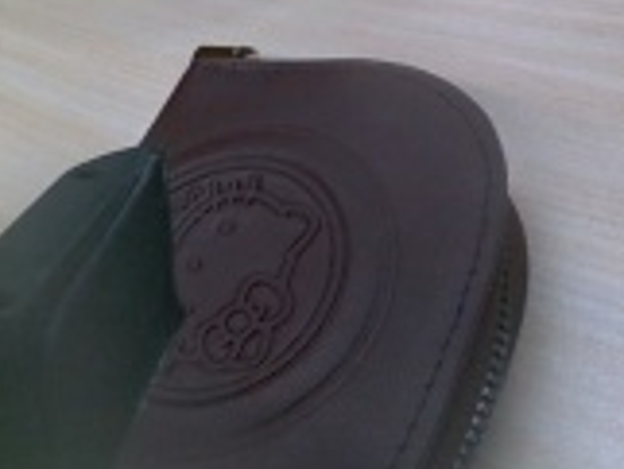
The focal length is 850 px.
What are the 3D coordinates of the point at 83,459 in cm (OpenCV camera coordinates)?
(-1.9, 1.9, 7.6)

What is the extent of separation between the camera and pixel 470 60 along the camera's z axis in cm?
19.1

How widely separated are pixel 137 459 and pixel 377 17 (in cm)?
12.0

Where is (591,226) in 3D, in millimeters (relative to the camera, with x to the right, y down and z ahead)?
(55, -1, 161)

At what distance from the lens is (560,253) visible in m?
0.16

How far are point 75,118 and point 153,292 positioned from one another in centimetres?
15.0

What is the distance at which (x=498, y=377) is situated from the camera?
0.457 ft

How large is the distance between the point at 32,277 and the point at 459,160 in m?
0.09

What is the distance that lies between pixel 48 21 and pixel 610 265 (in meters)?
0.18

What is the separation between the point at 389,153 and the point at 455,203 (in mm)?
17

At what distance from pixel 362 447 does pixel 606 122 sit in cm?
8.7

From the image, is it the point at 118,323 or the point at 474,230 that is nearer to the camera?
the point at 118,323

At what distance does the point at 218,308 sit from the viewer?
150 millimetres

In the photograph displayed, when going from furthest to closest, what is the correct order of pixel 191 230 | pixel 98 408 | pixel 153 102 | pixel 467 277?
pixel 153 102 > pixel 191 230 > pixel 467 277 > pixel 98 408

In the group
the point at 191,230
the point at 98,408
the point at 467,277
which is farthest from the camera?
the point at 191,230

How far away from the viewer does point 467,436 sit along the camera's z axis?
13.2 centimetres

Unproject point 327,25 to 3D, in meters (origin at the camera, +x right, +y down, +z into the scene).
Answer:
(0.004, -0.054, 0.213)

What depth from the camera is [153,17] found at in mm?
239

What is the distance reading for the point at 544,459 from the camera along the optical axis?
0.475 feet

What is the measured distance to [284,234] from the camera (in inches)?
5.99

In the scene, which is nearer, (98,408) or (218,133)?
(98,408)

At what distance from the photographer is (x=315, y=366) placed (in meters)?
0.14

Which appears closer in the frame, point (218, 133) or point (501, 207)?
point (501, 207)
